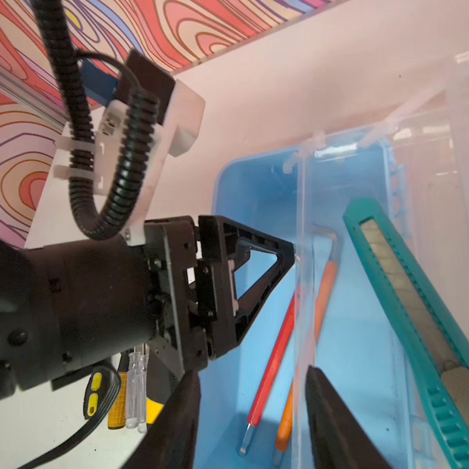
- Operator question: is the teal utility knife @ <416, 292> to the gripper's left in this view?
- nope
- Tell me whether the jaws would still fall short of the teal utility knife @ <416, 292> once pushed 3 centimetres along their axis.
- yep
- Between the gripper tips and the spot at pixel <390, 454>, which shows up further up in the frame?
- the gripper tips
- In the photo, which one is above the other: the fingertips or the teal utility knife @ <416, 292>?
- the teal utility knife @ <416, 292>
